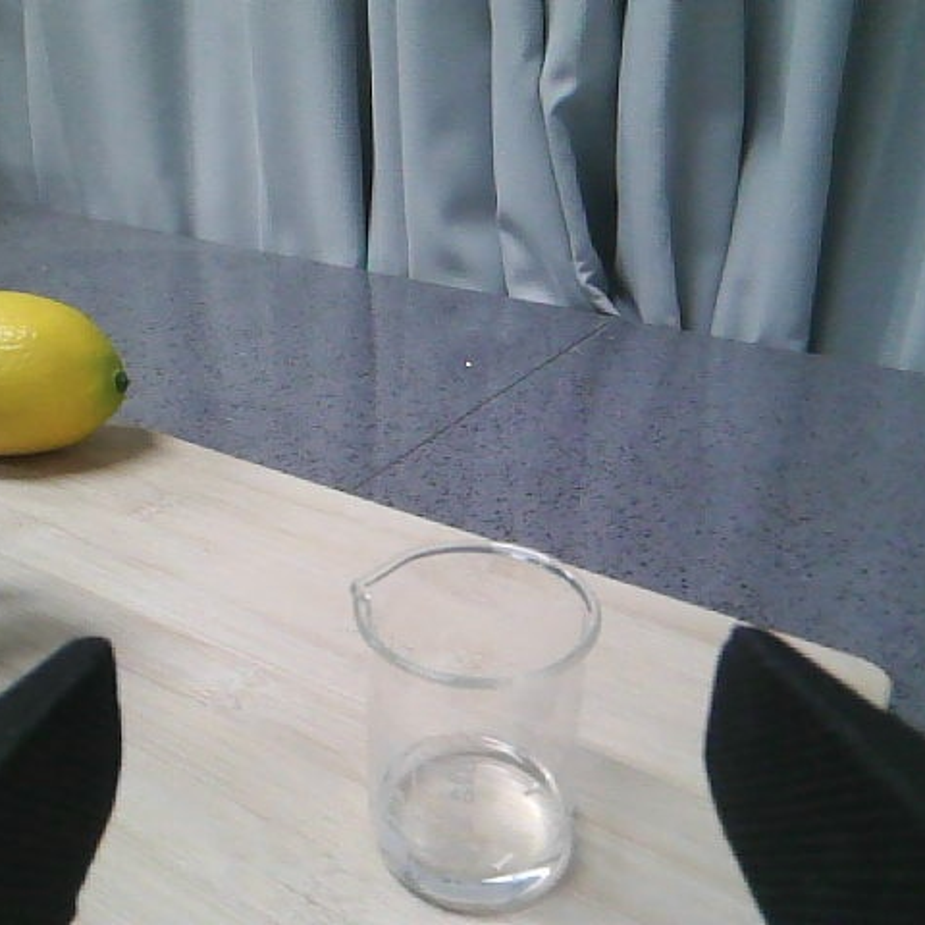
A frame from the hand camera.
Operator: By how much, and which way, is the yellow lemon at (6,374) off to the side of the gripper, in inches? Reply in plain English.
Robot: To be in line with the yellow lemon at (6,374), the fingertips should slide 5.8 inches left.
Operator: How much does the wrist need to advance for the fingertips to be even with the yellow lemon at (6,374), in inches? Reply in plain English.
Robot: The forward offset of the yellow lemon at (6,374) from the gripper's fingertips along the gripper's pointing direction is 9.1 inches.
